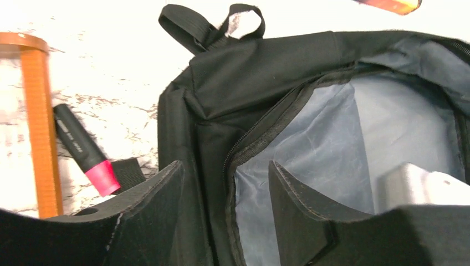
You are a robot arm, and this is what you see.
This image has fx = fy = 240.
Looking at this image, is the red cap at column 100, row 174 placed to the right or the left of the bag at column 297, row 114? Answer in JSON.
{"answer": "left"}
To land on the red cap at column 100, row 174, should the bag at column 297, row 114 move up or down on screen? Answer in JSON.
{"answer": "down"}
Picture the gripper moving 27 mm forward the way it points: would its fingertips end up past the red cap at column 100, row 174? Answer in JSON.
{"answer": false}
